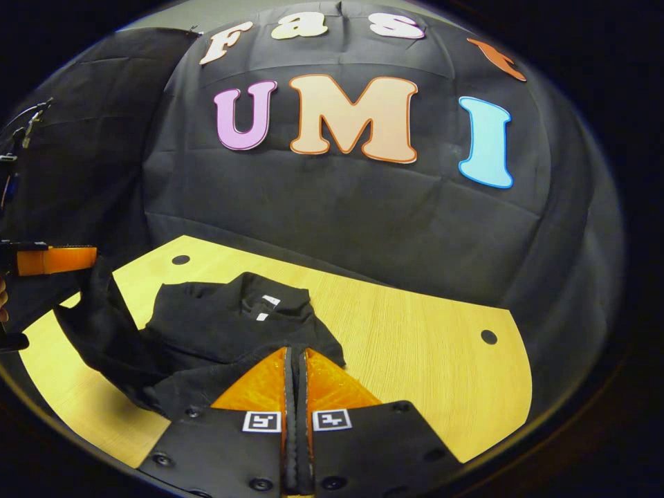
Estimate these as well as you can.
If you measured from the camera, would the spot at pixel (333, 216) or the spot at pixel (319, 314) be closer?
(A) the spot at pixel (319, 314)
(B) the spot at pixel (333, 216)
A

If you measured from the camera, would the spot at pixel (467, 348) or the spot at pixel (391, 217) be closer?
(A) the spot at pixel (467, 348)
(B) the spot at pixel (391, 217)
A

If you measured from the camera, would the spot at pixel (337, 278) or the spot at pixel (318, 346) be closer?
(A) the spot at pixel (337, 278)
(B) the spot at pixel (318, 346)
B

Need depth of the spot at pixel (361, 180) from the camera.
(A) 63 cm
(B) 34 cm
A

